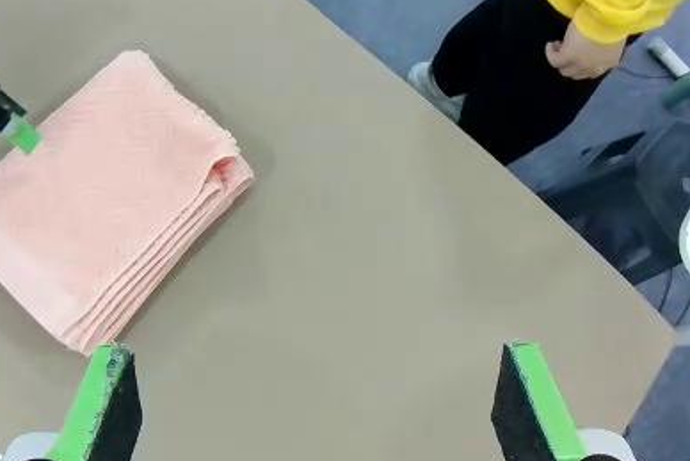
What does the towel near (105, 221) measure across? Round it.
The towel near (105, 221): about 0.26 m.
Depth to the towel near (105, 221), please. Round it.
Maybe 0.60 m.
